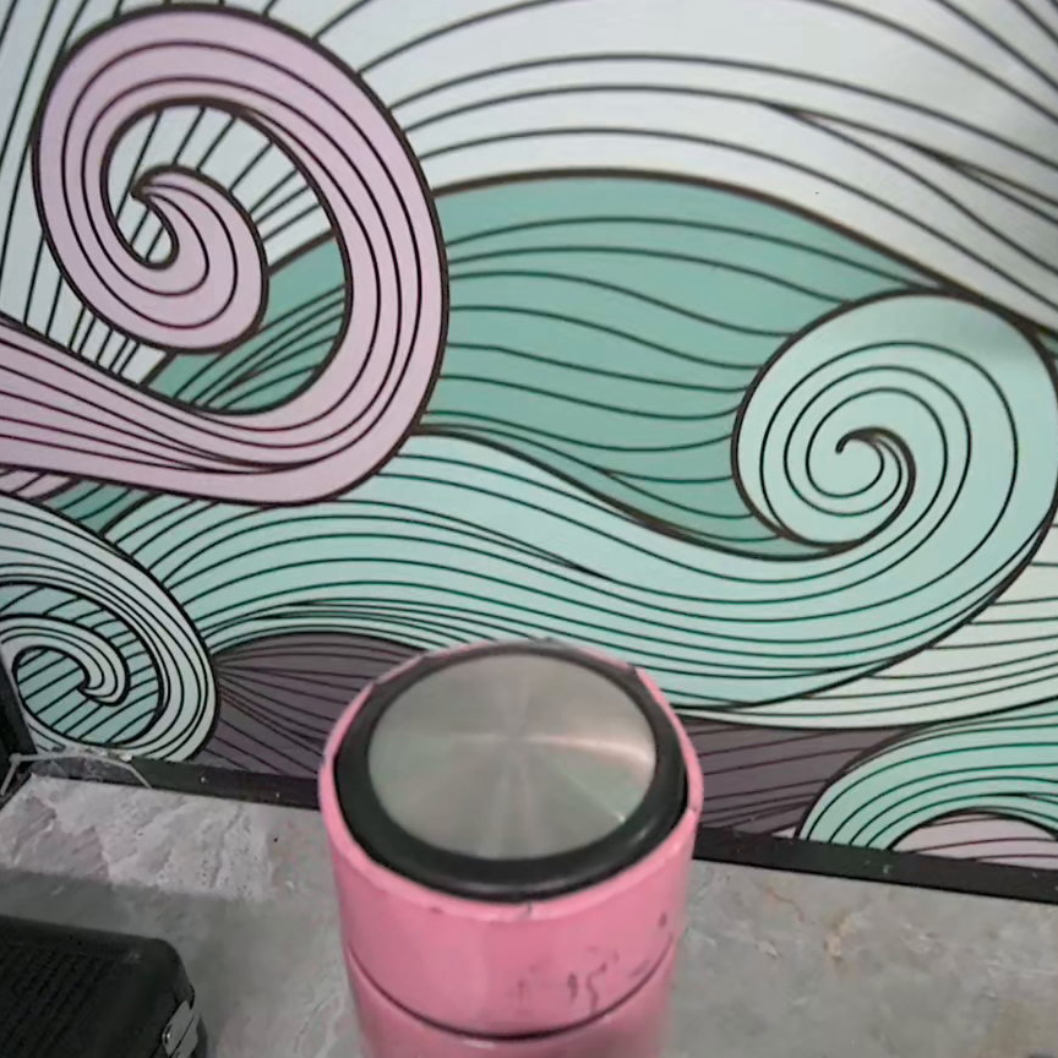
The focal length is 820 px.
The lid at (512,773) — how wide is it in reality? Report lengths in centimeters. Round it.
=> 6
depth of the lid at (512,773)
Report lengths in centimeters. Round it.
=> 14
